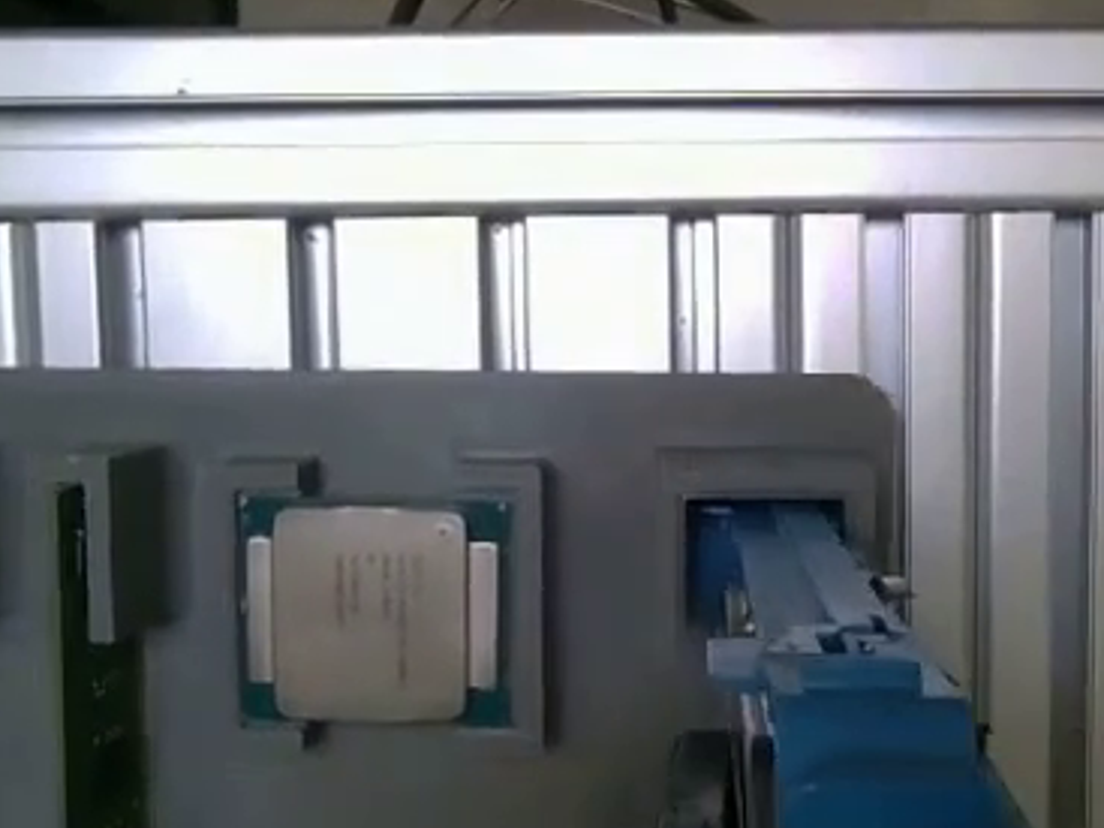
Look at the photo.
| the processor chip distance from viewpoint | 0.233 m |
| the processor chip width (real) | 0.039 m |
